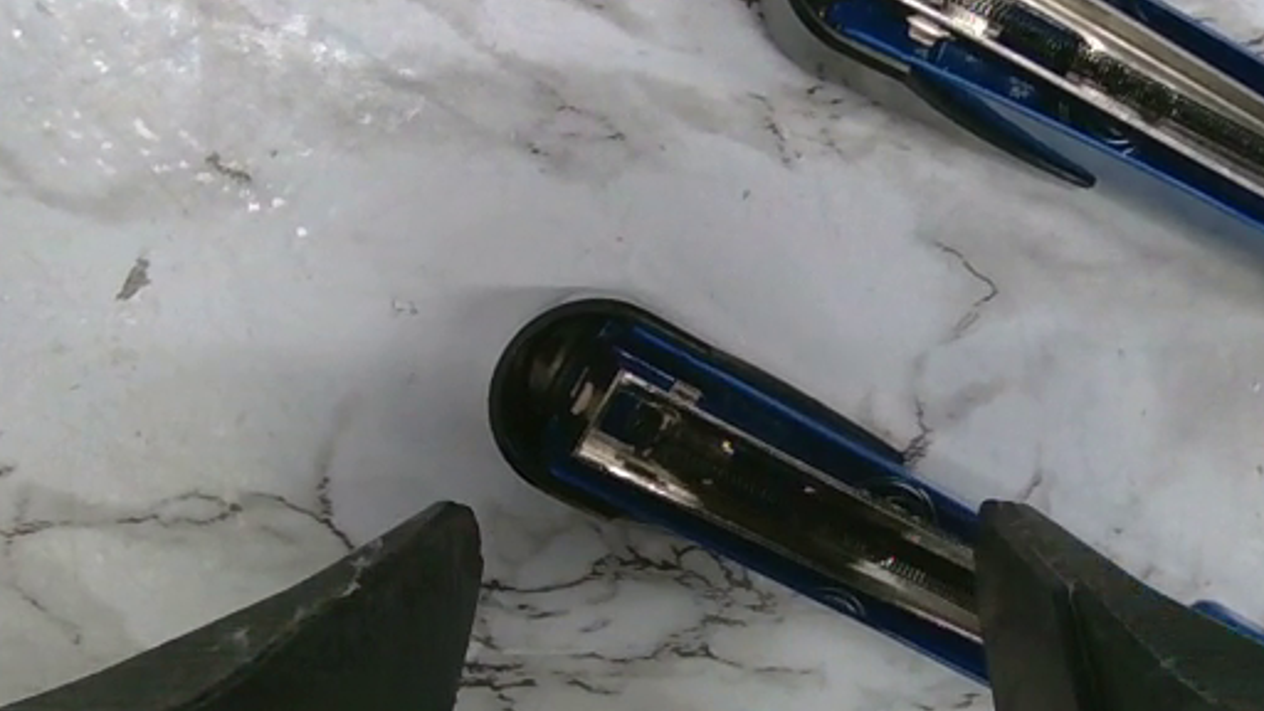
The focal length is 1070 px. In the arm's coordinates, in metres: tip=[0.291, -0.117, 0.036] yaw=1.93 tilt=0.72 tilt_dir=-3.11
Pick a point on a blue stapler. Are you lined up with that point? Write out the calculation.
Blue stapler: pixel (929, 1)
Where the gripper would land if it went straight down: (730, 525)
Gap right in the image ≈ 0.025 m
Gap up in the image ≈ 0.070 m
Image right, in the arm's axes = (cos(yaw), sin(yaw)) = (cos(1.93), sin(1.93)) = (-0.352, 0.936)
Image up, in the arm's axes = (-sin(yaw), cos(yaw)) = (-0.936, -0.352)
Move = gap right * image right + gap up * image up = 0.025 * (-0.352, 0.936) + 0.070 * (-0.936, -0.352) = (-0.074, -0.001) m
Goal = tip + move = (0.291, -0.117) + (-0.074, -0.001) = (0.217, -0.118) m
Distance to move = sqrt((-0.074)^2 + (-0.001)^2) = 0.074 m
Lined up (within 0.02 m)? 0.074 >= 0.02, so no
